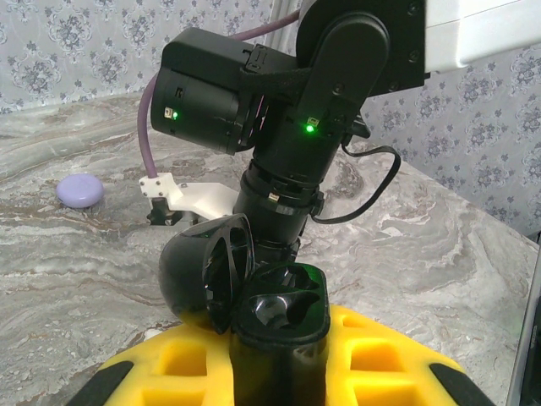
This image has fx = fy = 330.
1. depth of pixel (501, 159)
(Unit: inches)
About 25.3 in from the camera.
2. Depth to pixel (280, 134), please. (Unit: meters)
I'd estimate 0.212 m.
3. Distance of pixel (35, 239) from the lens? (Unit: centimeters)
Approximately 34.5 cm.
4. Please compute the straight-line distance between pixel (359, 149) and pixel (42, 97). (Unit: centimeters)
57.2 cm
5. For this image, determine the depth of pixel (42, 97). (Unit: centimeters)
Looks like 53.1 cm.
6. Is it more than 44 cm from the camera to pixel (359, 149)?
yes
